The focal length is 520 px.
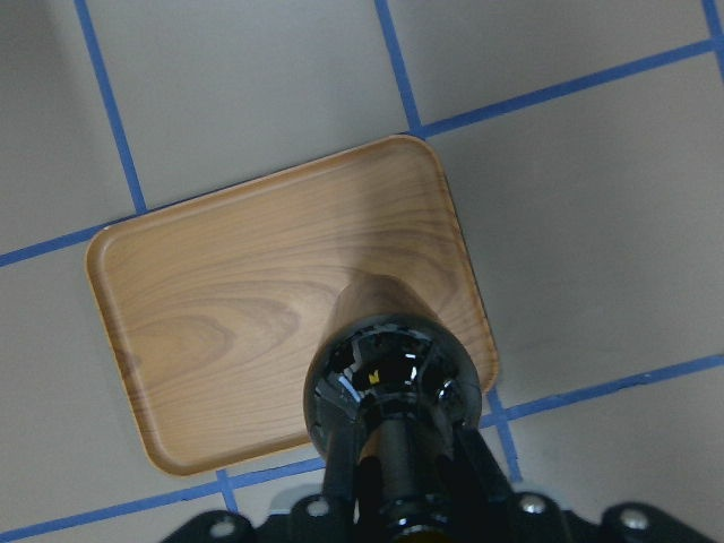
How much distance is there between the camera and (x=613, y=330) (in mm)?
424

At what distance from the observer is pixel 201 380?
1.473ft

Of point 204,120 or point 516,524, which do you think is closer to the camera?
point 516,524

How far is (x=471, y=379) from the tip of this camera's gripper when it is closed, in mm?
68

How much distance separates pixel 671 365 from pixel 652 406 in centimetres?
3.7

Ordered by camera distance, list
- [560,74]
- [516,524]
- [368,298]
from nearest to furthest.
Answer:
[516,524] < [368,298] < [560,74]

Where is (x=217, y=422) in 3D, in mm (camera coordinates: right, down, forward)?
(-129, 131, 451)

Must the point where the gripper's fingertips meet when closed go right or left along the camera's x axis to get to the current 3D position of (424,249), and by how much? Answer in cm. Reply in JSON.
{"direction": "right", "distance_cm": 3.5}

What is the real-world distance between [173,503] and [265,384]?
13.9 centimetres

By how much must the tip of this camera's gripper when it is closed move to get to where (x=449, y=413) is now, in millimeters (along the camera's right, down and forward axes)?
(21, -2, 46)

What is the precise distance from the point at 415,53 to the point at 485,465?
1.193 ft

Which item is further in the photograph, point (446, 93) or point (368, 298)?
point (446, 93)

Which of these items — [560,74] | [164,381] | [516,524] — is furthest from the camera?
[164,381]

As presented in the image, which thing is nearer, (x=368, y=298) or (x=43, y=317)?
(x=368, y=298)

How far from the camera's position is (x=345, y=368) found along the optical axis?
0.692 feet

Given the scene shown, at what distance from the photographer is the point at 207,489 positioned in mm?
458

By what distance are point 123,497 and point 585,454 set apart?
0.401m

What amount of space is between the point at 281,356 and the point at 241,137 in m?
0.187

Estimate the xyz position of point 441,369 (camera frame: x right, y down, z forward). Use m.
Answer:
(0.030, 0.040, 0.211)

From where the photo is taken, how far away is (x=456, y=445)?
154 mm

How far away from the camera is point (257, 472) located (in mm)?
454

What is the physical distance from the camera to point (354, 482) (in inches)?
5.31

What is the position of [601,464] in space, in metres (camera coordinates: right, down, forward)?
(0.193, 0.160, 0.431)

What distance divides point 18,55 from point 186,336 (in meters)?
0.280

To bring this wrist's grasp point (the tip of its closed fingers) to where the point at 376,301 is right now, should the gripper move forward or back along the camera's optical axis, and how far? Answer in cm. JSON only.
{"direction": "forward", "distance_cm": 10.8}

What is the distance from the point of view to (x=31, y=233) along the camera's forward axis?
454 millimetres

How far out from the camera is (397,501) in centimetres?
13.0
